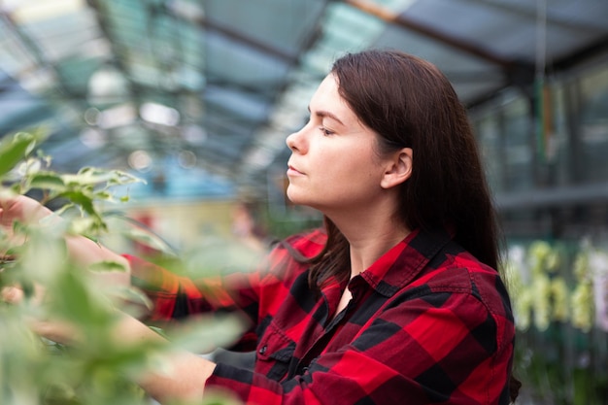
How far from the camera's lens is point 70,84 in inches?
443

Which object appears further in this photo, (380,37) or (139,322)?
(380,37)

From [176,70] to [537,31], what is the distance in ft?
20.7

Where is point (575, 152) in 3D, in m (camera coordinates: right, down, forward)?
(2.08, -0.38, 5.75)

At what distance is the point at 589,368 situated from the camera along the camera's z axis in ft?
8.89

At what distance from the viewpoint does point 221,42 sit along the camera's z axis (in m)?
7.49

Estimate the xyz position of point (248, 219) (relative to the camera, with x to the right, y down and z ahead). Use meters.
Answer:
(-0.44, 0.13, 5.88)

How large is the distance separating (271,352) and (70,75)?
10556 mm

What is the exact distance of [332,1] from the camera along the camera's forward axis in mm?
5246

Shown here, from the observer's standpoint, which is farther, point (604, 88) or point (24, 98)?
point (24, 98)

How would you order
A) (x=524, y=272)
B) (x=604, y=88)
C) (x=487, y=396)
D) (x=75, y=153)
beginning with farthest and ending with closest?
(x=75, y=153), (x=604, y=88), (x=524, y=272), (x=487, y=396)

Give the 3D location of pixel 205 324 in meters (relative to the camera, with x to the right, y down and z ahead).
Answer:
(-0.05, 0.06, 0.37)

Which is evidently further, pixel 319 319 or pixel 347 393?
pixel 319 319

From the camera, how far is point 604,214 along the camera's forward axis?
5184 millimetres

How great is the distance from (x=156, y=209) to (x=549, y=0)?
594 centimetres

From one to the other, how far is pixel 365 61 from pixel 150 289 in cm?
45

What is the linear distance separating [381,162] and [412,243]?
116 mm

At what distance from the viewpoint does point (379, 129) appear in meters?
0.99

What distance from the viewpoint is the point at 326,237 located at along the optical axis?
1.25 meters

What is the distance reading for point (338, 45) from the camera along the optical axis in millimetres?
6375

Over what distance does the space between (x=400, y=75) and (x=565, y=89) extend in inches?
210

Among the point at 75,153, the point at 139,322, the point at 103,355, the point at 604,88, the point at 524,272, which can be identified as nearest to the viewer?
the point at 103,355

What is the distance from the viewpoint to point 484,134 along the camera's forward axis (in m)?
8.16
